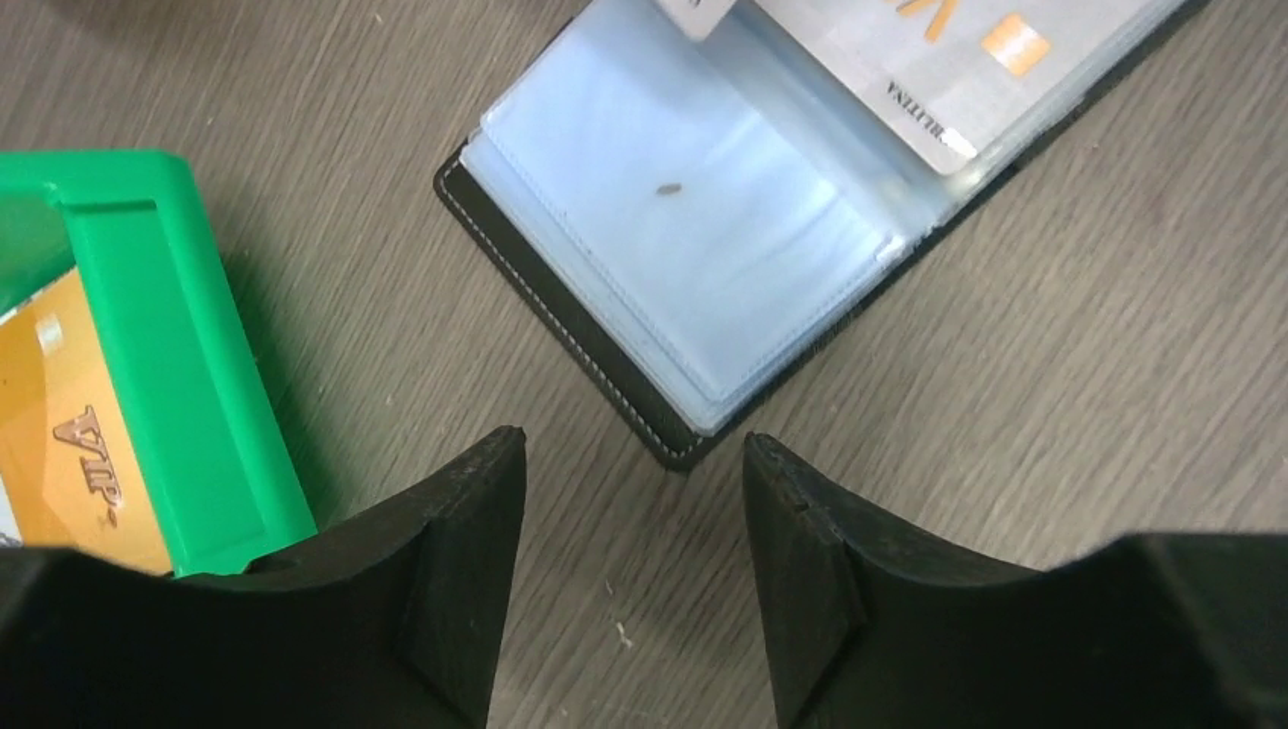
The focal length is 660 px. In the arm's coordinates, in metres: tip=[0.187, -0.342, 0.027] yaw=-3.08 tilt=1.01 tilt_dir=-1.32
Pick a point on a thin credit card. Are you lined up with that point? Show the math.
Thin credit card: pixel (950, 64)
Going straight down, the gripper lands at: (642, 446)
Gap right in the image ≈ 0.070 m
Gap up in the image ≈ 0.080 m
Image right, in the arm's axes = (cos(yaw), sin(yaw)) = (cos(-3.08), sin(-3.08)) = (-0.998, -0.062)
Image up, in the arm's axes = (-sin(yaw), cos(yaw)) = (0.062, -0.998)
Move = gap right × image right + gap up × image up = 0.070 × (-0.998, -0.062) + 0.080 × (0.062, -0.998) = (-0.065, -0.084) m
New position = tip + move = (0.187, -0.342) + (-0.065, -0.084) = (0.122, -0.426) m
Length of the move = √((-0.065)² + (-0.084)²) = 0.106 m
Lined up (within 0.02 m)? 0.106 ≥ 0.02, so no
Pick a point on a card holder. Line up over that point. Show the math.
Card holder: pixel (694, 204)
Going straight down, the gripper lands at: (642, 446)
Gap right in the image ≈ 0.015 m
Gap up in the image ≈ 0.056 m
Image right, in the arm's axes = (cos(yaw), sin(yaw)) = (cos(-3.08), sin(-3.08)) = (-0.998, -0.062)
Image up, in the arm's axes = (-sin(yaw), cos(yaw)) = (0.062, -0.998)
Move = gap right × image right + gap up × image up = 0.015 × (-0.998, -0.062) + 0.056 × (0.062, -0.998) = (-0.011, -0.057) m
New position = tip + move = (0.187, -0.342) + (-0.011, -0.057) = (0.176, -0.399) m
Length of the move = √((-0.011)² + (-0.057)²) = 0.058 m
Lined up to begin with (within 0.02 m)? 0.058 ≥ 0.02, so no
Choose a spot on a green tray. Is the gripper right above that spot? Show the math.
Green tray: pixel (101, 208)
Going straight down, the gripper lands at: (642, 446)
Gap right in the image ≈ -0.126 m
Gap up in the image ≈ 0.058 m
Image right, in the arm's axes = (cos(yaw), sin(yaw)) = (cos(-3.08), sin(-3.08)) = (-0.998, -0.062)
Image up, in the arm's axes = (-sin(yaw), cos(yaw)) = (0.062, -0.998)
Move = gap right × image right + gap up × image up = -0.126 × (-0.998, -0.062) + 0.058 × (0.062, -0.998) = (0.129, -0.050) m
New position = tip + move = (0.187, -0.342) + (0.129, -0.050) = (0.316, -0.392) m
Length of the move = √(0.129² + (-0.050)²) = 0.138 m
Lined up (within 0.02 m)? 0.138 ≥ 0.02, so no
